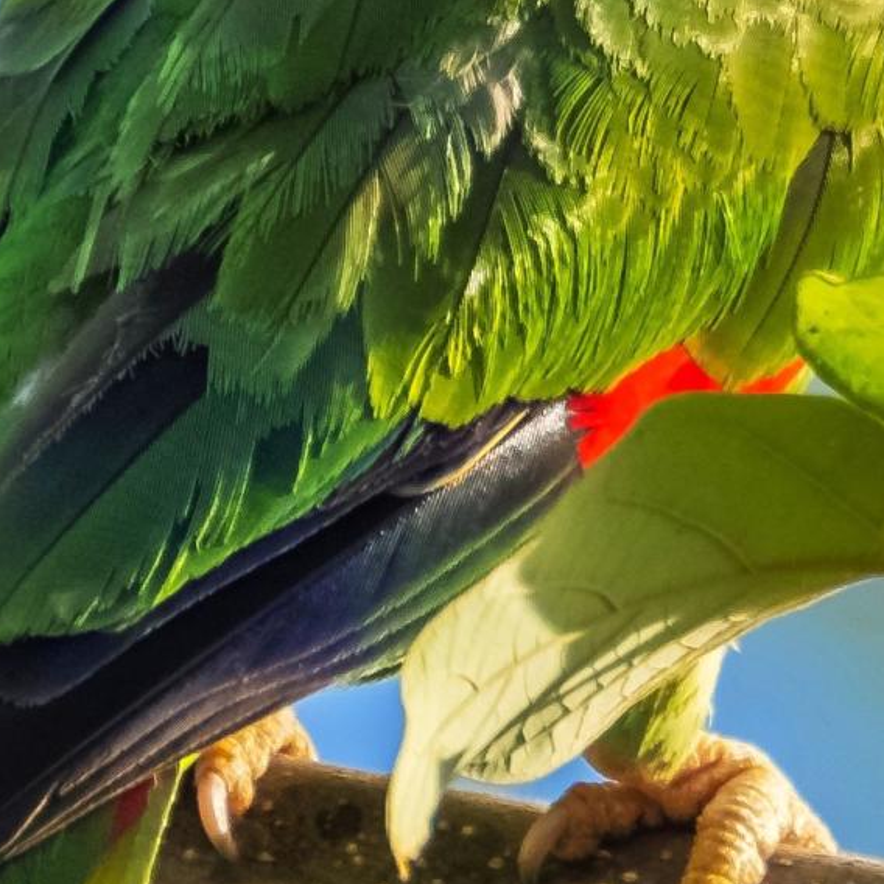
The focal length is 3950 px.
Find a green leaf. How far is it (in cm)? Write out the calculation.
Position in the image: (643, 585)
Opposite edges: (389, 796), (872, 424)
Apparent size = √((872 − 389)² + (796 − 424)²) = 610 px
Actual size ≈ 4.9 cm
Distance from the camera = focal length × actual size ÷ apparent size = 3950 × 4.9 ÷ 610 = 31.7 cm
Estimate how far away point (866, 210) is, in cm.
44.2
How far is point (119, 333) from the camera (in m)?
0.395
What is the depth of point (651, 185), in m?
0.416
